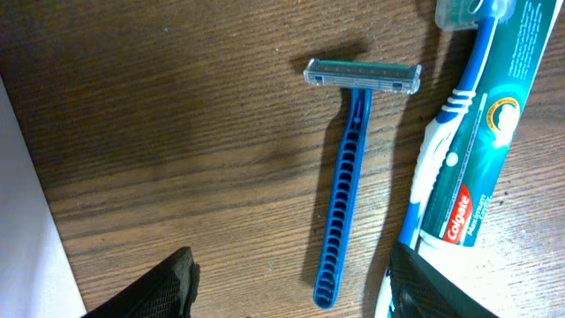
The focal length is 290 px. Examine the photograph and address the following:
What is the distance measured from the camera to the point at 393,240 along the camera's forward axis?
14.3cm

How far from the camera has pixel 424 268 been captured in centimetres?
7.3

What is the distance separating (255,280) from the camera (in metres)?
0.15

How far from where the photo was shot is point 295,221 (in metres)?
0.14

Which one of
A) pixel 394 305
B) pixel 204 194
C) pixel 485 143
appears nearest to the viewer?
pixel 394 305

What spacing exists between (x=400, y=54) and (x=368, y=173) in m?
0.06

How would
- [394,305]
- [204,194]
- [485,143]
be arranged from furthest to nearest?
[204,194] > [485,143] > [394,305]

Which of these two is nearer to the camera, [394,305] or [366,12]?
[394,305]

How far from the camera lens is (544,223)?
14.3 cm

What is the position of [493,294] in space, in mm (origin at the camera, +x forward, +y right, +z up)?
(151, 114, -72)

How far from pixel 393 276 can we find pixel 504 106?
0.08m

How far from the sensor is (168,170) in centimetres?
13.5

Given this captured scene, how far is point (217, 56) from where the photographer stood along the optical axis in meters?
0.12

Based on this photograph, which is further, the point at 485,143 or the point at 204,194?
the point at 204,194

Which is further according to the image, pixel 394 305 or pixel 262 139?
pixel 262 139

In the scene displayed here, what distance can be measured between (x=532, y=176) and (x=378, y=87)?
0.10 metres

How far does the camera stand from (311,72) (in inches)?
4.56

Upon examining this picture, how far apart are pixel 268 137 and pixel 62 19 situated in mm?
101

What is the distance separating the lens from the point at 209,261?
0.14 m

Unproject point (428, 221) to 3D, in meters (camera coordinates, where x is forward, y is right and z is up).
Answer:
(0.128, 0.067, -0.028)

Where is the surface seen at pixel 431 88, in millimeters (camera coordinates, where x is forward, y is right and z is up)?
(128, 68, 31)

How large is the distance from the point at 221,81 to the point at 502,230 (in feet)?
0.51

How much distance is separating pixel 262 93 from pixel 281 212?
57 mm
